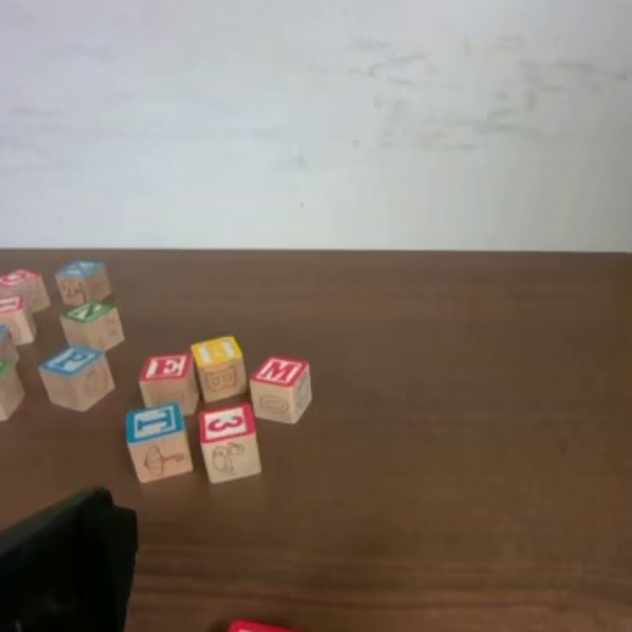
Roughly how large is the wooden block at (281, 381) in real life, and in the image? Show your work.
Physical span ≈ 4.1 cm
Edges: (277, 421), (284, 358)
Span in pixels = √((284 - 277)² + (421 - 358)²) = 63 px
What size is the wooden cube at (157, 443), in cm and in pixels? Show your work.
Physical span ≈ 4.1 cm
Edges: (150, 407), (164, 475)
Span in pixels = √((164 - 150)² + (475 - 407)²) = 69 px
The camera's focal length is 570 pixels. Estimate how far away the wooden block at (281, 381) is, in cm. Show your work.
Distance = focal length · physical span / span in pixels = 570 · 4.1 / 63 = 37.1 cm
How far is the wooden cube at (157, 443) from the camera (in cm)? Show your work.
Distance = focal length · physical span / span in pixels = 570 · 4.1 / 69 = 33.9 cm
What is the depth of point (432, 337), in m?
0.473
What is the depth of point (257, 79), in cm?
54.5
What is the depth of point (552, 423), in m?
0.377
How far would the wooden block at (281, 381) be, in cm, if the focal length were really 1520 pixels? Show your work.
Distance = focal length · physical span / span in pixels = 1520 · 4.1 / 63 = 98.9 cm
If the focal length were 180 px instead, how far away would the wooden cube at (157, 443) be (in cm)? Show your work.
Distance = focal length · physical span / span in pixels = 180 · 4.1 / 69 = 10.7 cm
